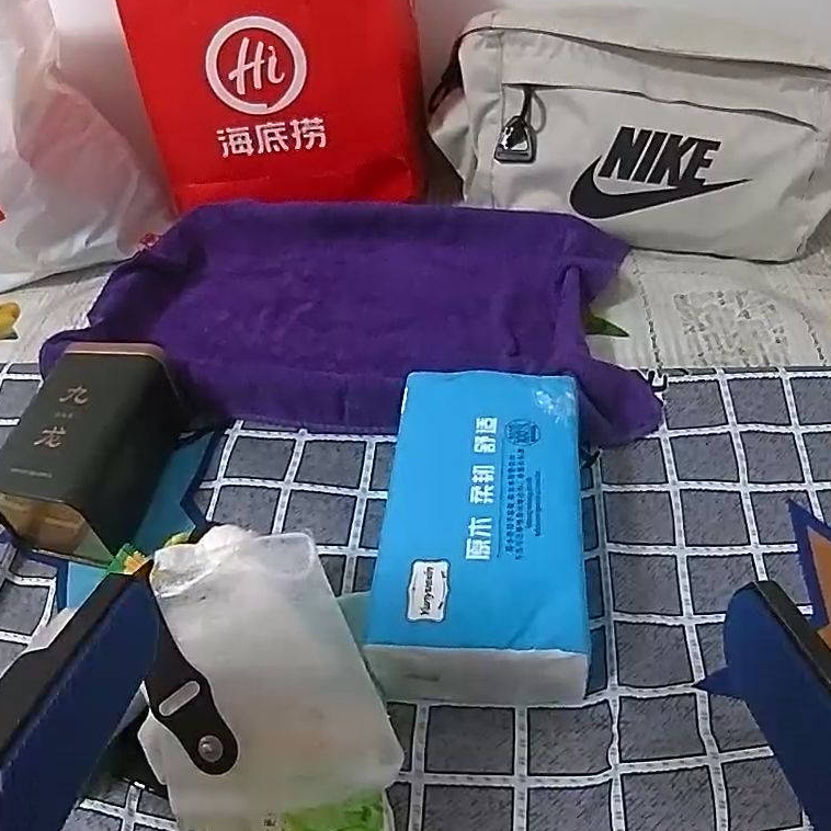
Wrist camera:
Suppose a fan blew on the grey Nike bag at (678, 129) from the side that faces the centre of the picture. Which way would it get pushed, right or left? Right.
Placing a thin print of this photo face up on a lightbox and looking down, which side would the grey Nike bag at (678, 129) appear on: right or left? Right.
